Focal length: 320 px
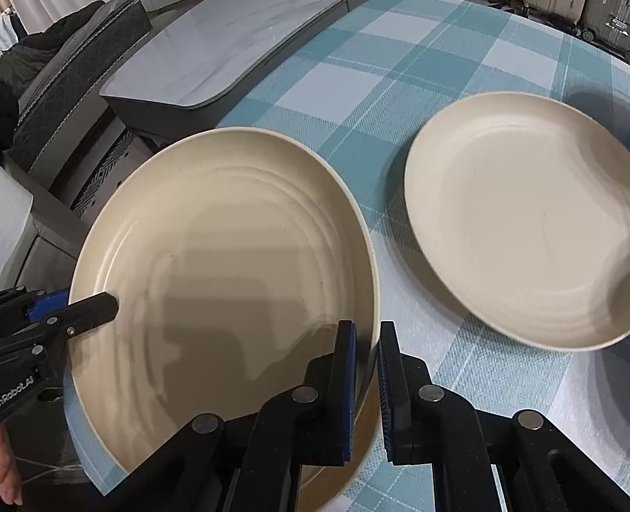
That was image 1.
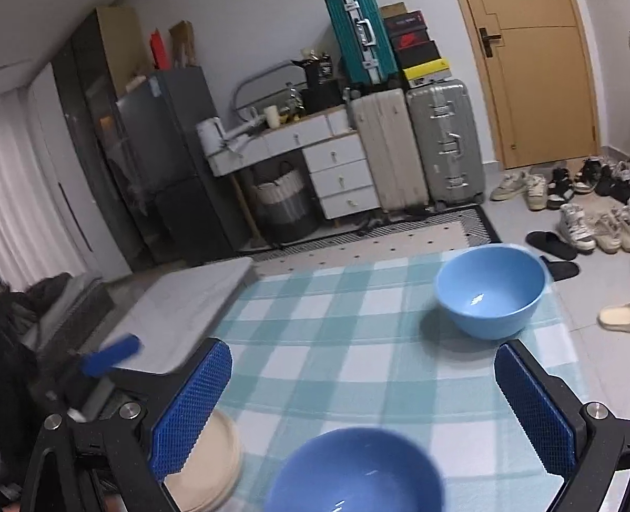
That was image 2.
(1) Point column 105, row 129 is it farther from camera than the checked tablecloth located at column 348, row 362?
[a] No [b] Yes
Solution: b
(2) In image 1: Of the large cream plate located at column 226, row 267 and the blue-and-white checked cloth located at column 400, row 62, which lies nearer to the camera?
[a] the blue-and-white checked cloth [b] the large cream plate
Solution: b
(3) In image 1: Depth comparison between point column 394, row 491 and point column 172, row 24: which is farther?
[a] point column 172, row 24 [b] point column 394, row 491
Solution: a
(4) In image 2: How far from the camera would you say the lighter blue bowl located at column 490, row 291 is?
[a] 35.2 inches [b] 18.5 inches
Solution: b
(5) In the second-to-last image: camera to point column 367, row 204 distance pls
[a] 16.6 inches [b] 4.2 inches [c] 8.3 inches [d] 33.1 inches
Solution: c
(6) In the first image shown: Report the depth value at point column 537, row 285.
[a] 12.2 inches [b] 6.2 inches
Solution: b
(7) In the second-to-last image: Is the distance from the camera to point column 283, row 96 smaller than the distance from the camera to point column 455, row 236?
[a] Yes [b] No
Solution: b
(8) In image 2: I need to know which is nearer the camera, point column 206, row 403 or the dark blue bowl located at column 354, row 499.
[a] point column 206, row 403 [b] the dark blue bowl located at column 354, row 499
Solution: a
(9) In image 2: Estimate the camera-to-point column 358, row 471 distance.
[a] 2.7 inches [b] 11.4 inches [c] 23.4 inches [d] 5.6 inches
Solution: b
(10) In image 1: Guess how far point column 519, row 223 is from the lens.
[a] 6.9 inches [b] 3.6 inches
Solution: a
